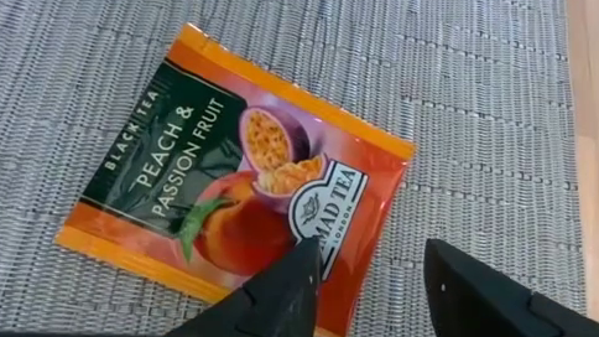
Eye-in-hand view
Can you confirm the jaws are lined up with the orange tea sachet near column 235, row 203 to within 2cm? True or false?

False.

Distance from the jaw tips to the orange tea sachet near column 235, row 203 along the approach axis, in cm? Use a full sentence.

In the pointing direction, the distance still to close between the jaws and the orange tea sachet near column 235, row 203 is 1.1cm.

